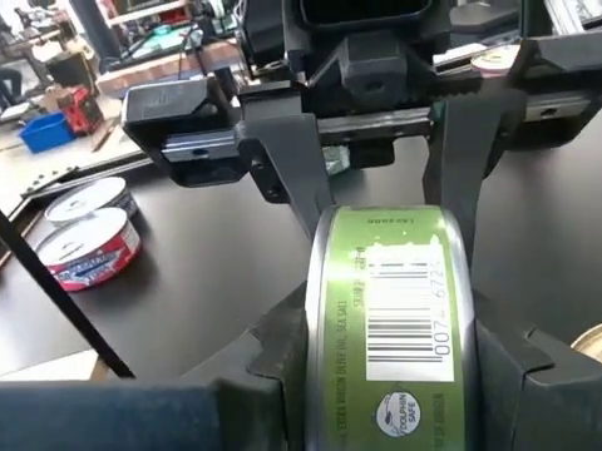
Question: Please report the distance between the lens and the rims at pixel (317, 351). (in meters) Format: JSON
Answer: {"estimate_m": 0.080}

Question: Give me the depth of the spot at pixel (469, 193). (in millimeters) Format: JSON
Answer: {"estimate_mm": 133}

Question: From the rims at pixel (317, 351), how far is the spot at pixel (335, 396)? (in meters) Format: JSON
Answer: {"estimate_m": 0.009}

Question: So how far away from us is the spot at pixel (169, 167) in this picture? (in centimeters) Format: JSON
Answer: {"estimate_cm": 17.4}

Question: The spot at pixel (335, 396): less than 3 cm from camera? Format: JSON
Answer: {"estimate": false}

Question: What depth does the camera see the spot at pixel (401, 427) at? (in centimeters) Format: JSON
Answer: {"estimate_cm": 7.2}

